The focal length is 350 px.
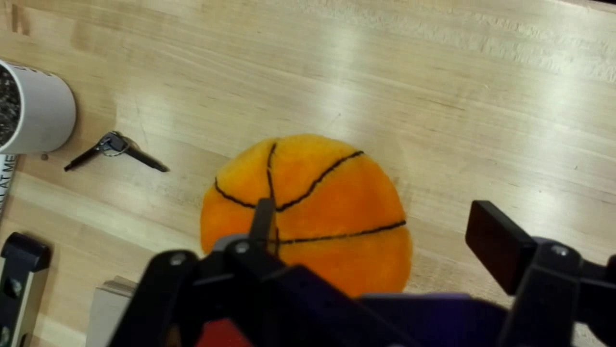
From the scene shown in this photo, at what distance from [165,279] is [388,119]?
21.4 centimetres

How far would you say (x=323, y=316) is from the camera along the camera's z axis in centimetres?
7.9

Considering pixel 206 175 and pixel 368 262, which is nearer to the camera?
pixel 368 262

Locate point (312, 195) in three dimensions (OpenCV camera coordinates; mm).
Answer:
(2, 11, 190)

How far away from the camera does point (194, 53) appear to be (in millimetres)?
300

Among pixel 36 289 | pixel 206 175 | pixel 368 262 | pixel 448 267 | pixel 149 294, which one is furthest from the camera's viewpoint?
pixel 36 289

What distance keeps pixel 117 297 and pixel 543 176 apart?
0.358m

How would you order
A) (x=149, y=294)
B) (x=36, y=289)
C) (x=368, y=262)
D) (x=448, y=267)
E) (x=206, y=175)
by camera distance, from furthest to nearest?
(x=36, y=289), (x=206, y=175), (x=448, y=267), (x=368, y=262), (x=149, y=294)

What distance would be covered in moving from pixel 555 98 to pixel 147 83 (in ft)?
1.056

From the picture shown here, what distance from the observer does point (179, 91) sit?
0.305 meters

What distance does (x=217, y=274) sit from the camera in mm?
109

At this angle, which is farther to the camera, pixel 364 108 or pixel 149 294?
pixel 364 108

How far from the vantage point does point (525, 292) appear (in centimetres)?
8.8

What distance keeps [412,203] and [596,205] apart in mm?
123

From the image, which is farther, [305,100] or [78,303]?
[78,303]

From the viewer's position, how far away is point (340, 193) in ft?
0.626

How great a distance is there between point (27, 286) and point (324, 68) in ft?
1.112

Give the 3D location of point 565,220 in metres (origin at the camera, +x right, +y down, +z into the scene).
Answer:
(0.182, 0.033, 0.251)

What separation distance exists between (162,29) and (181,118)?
0.078 meters

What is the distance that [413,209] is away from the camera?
0.890 ft

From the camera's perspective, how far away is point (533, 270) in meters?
0.097

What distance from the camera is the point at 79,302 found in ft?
1.111

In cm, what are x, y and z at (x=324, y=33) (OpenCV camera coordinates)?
(1.2, -11.0, 27.7)
